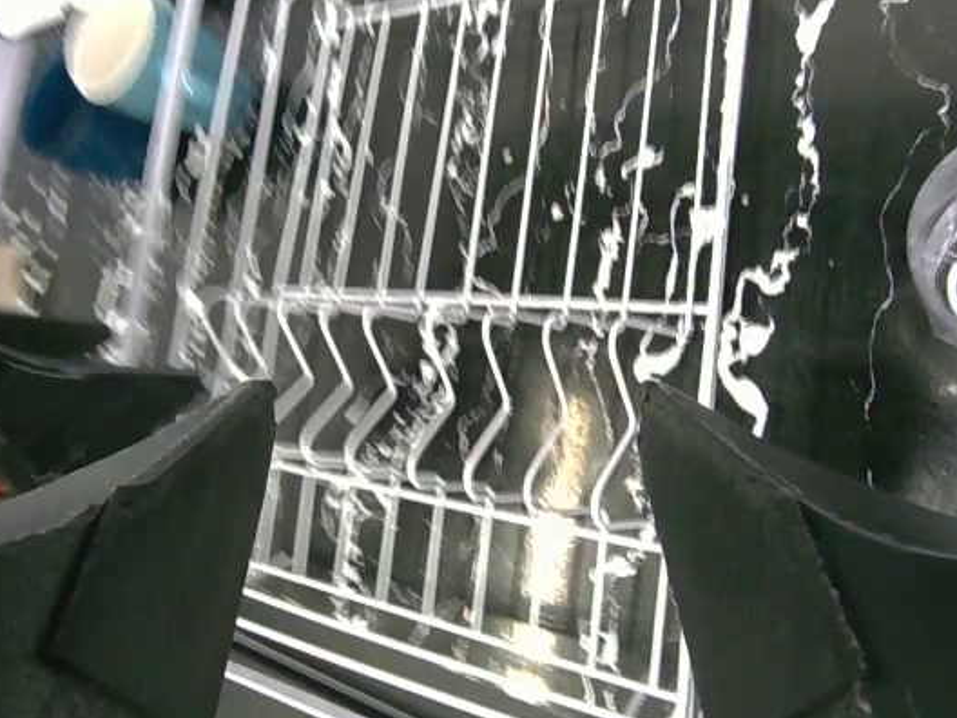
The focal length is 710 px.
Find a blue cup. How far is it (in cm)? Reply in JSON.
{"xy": [98, 142], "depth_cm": 50.7}
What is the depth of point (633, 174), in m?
0.380
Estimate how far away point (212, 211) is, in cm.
53.8
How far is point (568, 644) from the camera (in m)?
0.355
